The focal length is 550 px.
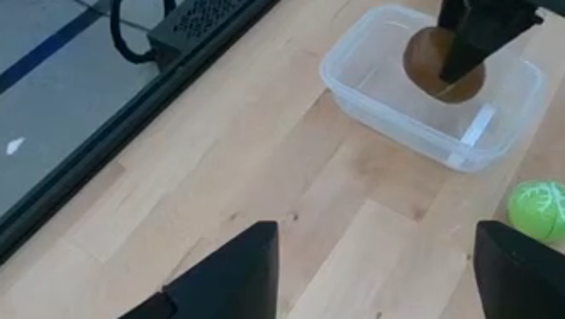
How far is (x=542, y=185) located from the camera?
1.298 ft

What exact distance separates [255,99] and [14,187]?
1200 millimetres

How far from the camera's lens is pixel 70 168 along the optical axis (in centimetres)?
47.0

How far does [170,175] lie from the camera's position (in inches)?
18.66

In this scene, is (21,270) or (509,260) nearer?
(509,260)

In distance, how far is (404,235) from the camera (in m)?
0.425

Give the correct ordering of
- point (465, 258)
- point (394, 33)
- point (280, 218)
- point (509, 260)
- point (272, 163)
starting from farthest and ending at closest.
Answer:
1. point (394, 33)
2. point (272, 163)
3. point (280, 218)
4. point (465, 258)
5. point (509, 260)

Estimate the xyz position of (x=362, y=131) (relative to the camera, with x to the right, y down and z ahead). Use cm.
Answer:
(7.2, -2.5, 48.5)

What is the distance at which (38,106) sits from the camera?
165.7 centimetres

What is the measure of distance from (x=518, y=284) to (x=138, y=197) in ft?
1.348

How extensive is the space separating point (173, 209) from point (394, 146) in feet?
0.632

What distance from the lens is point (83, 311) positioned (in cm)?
41.1

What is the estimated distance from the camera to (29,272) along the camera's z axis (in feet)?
1.421

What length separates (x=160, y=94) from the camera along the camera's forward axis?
509 mm

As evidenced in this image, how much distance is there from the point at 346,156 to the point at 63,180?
0.233 m

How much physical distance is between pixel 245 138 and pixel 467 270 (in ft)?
0.715

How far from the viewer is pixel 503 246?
3.52 inches

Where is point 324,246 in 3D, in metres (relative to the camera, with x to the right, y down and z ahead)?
(0.034, 0.067, 0.425)

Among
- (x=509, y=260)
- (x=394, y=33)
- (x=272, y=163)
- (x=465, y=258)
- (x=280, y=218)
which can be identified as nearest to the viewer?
(x=509, y=260)

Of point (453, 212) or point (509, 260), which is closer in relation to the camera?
point (509, 260)

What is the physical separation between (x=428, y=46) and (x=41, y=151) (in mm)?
1388

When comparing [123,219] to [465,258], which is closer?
[465,258]

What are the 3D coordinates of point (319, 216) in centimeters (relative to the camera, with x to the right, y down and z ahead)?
(3.1, 4.5, 44.0)
